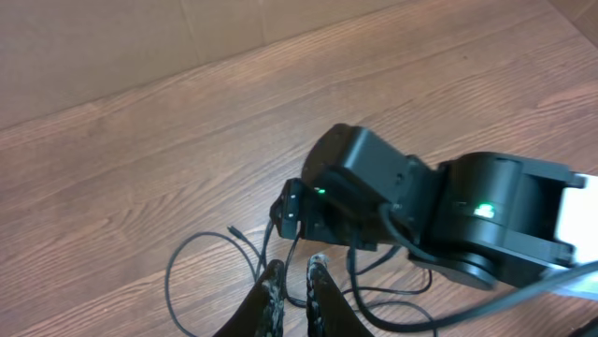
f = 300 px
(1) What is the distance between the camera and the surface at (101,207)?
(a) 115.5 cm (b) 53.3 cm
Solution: (b)
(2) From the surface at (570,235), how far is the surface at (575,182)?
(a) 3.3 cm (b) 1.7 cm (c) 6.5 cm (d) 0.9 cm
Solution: (a)
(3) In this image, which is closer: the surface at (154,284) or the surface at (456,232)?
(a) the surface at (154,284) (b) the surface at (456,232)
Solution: (b)
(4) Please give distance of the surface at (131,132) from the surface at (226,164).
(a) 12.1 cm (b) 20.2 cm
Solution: (b)
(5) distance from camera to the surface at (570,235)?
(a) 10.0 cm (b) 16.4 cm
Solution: (b)
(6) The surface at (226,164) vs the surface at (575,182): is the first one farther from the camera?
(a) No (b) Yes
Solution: (b)
